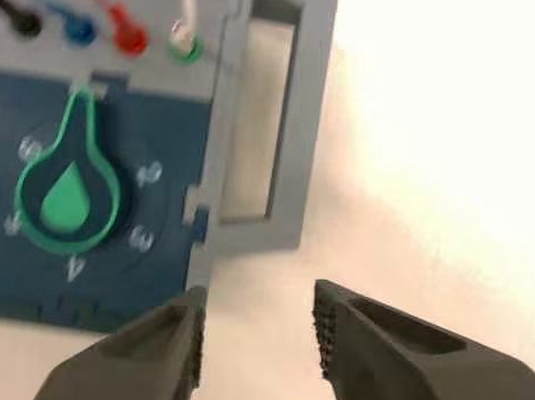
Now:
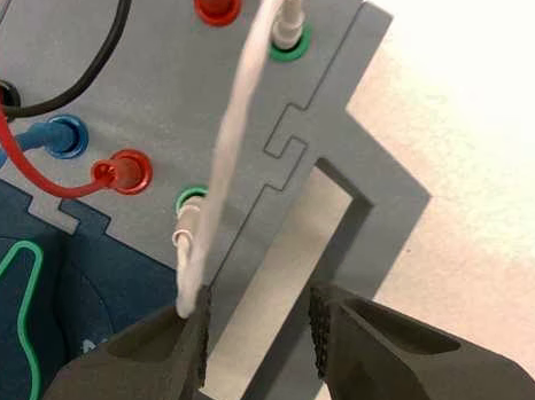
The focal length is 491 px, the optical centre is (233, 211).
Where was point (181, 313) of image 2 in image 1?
on the gripper
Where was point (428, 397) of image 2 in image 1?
on the gripper
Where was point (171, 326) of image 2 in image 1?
on the gripper
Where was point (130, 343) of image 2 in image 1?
on the gripper
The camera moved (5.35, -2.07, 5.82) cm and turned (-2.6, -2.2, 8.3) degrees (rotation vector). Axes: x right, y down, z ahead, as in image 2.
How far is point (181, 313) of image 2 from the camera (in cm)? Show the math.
Match in image 1: it moves with the camera, so can't triangulate
Depth ≈ 11.1 cm
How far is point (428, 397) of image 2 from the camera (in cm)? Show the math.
Match in image 1: it moves with the camera, so can't triangulate
Depth ≈ 7.5 cm
